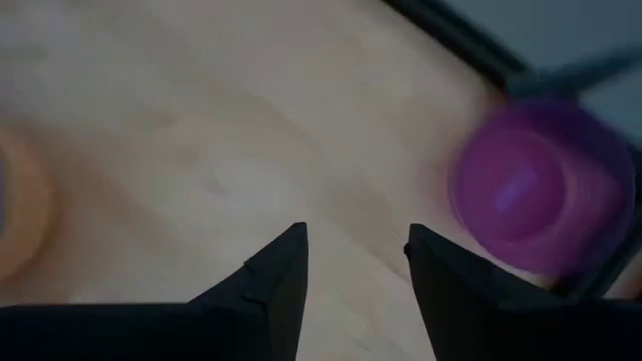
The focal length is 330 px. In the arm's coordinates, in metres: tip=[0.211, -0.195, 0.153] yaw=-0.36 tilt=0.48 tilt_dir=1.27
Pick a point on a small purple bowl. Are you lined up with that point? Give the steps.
Small purple bowl: pixel (536, 191)
Going straight down, the gripper lands at: (341, 227)
Error right in the image ≈ 0.156 m
Error up in the image ≈ 0.030 m
Image right, in the arm's axes = (cos(yaw), sin(yaw)) = (cos(-0.36), sin(-0.36)) = (0.936, -0.352)
Image up, in the arm's axes = (-sin(yaw), cos(yaw)) = (0.352, 0.936)
Move = error right × image right + error up × image up = 0.156 × (0.936, -0.352) + 0.030 × (0.352, 0.936) = (0.157, -0.027) m
Target = tip + move = (0.211, -0.195) + (0.157, -0.027) = (0.368, -0.222) m
Length of the move = √(0.157² + (-0.027)²) = 0.159 m
Lined up (within 0.02 m)? 0.159 ≥ 0.02, so no
